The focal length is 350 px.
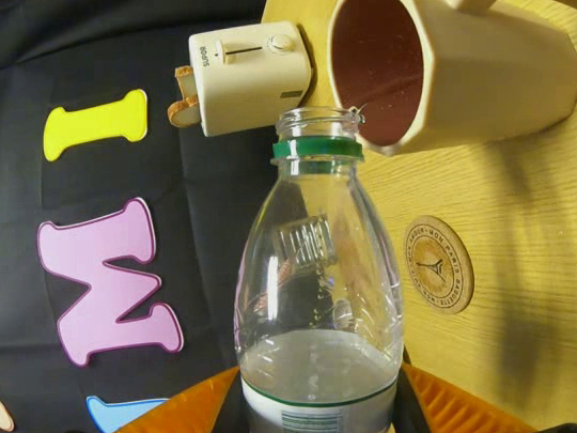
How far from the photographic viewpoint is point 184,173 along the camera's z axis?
2.329 ft

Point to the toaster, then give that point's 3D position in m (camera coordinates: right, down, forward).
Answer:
(248, 77), at (-0.053, -0.198, 0.403)

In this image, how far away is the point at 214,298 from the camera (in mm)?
647

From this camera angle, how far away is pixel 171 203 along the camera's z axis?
690 mm

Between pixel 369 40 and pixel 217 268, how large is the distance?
0.586 m

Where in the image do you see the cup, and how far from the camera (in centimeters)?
(449, 66), 8.9 centimeters

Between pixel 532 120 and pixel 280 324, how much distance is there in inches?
5.57

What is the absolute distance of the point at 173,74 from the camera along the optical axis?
0.793 m

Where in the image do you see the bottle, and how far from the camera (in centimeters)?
[317, 310], 10.2 centimeters

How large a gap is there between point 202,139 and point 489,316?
67.6cm

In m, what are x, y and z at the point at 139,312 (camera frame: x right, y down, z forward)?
(-0.300, 0.213, 0.626)

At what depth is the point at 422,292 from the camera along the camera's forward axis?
324 mm

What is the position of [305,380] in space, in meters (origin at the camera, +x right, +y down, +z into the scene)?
(0.004, 0.058, 0.098)

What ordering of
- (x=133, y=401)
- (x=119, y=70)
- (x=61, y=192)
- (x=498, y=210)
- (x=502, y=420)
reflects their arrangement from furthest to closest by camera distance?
1. (x=119, y=70)
2. (x=61, y=192)
3. (x=133, y=401)
4. (x=498, y=210)
5. (x=502, y=420)

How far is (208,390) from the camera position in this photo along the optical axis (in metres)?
0.118

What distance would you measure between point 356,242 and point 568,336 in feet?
0.561

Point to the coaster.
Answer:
[438, 265]

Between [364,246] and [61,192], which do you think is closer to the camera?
[364,246]

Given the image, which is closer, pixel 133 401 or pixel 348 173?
pixel 348 173

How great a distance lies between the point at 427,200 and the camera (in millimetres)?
288

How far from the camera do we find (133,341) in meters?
0.610
